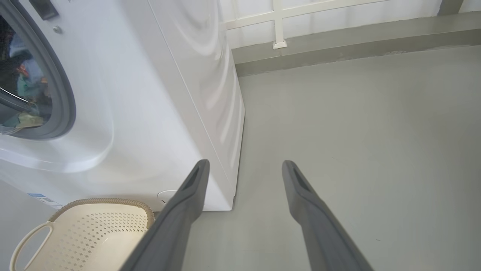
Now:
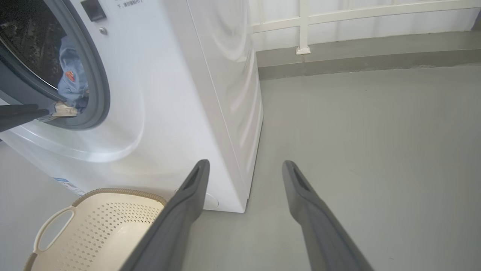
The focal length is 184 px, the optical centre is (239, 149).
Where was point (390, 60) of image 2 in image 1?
[363, 49]
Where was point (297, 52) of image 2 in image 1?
[274, 46]
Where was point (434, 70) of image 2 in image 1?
[406, 56]
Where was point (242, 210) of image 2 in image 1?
[229, 208]
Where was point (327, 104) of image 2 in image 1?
[307, 96]
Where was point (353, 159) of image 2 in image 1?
[334, 146]
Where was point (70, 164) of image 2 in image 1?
[43, 177]
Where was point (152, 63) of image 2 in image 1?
[112, 59]
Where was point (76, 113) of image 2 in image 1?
[42, 122]
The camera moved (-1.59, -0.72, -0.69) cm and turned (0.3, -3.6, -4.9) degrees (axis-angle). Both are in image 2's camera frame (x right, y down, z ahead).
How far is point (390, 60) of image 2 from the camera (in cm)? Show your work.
Match in image 1: (363, 49)
Lens distortion: too large to triangulate
Estimated depth ≈ 84.6 cm
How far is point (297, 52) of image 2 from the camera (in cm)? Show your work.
Match in image 1: (274, 46)
Lens distortion: small
Without the rotation = (274, 46) rotated by (-0.3, 3.6, 4.9) degrees = (295, 50)
Disparity in x = 295 - 297 = -2 px, too small to triangulate
Estimated depth ≈ 102.9 cm
